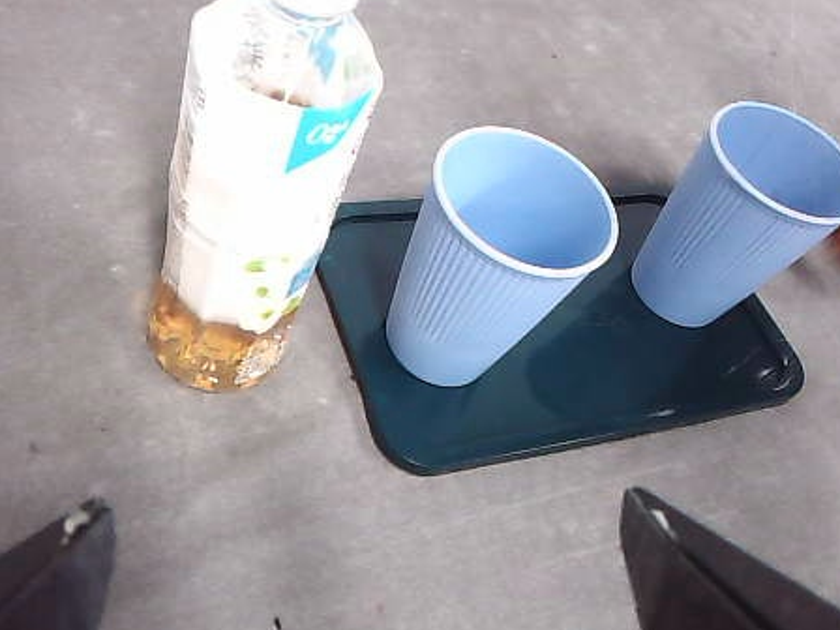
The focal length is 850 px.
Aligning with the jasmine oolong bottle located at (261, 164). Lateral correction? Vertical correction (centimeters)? 3.5 centimetres to the left, then 2.2 centimetres up
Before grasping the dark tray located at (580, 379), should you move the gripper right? yes
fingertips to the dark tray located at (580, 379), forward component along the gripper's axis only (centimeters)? 29.9 centimetres
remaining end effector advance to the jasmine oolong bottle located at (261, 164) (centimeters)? 16.2 centimetres
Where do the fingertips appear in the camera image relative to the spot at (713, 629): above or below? above
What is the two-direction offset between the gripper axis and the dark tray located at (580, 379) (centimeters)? 10.8 centimetres to the right, then 11.6 centimetres down
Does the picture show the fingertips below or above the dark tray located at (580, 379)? below
